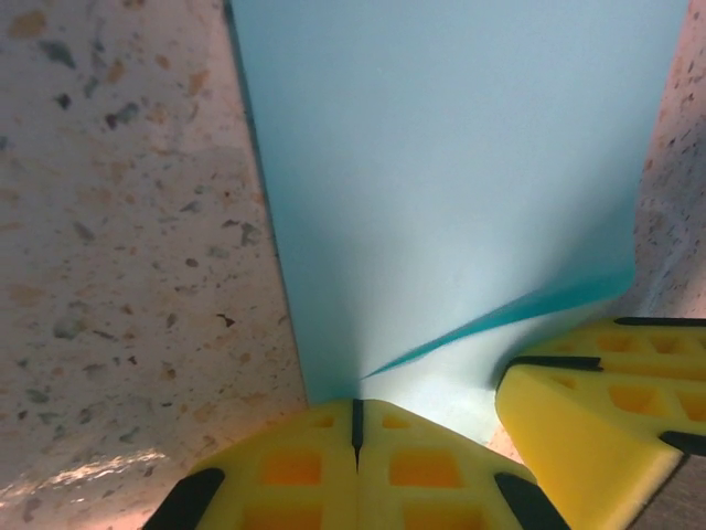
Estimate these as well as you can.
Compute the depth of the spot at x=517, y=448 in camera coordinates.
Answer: Roughly 10.6cm
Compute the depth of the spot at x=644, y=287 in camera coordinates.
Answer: Roughly 13.9cm
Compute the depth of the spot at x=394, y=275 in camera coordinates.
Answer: Roughly 8.3cm
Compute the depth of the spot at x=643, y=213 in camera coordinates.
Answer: Roughly 11.8cm
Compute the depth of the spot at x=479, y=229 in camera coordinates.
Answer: Roughly 8.9cm
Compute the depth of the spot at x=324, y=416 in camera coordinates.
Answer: Roughly 8.0cm
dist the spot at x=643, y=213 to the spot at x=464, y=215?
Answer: Roughly 6.7cm
